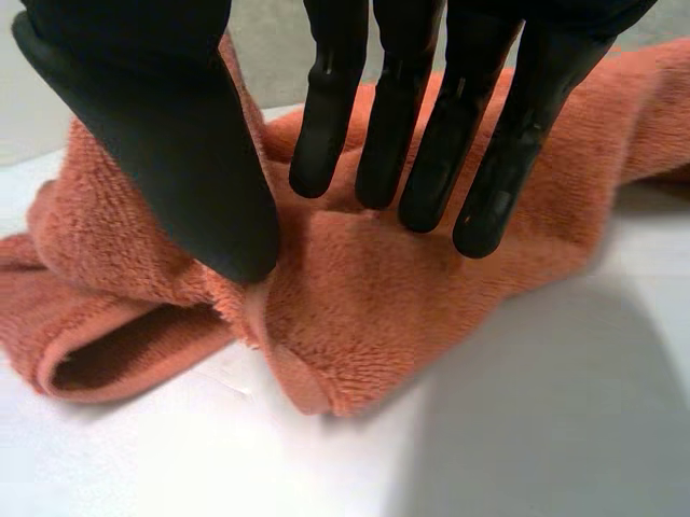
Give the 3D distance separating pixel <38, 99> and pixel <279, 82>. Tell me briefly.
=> Around 450 millimeters, point to point.
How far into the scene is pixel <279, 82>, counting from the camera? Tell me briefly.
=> Around 728 millimeters.
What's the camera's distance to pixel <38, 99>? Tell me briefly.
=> That's 769 millimeters.
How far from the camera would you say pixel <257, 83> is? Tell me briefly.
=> I'd estimate 742 millimeters.
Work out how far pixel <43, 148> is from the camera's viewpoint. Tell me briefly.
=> Somewhere near 776 millimeters.
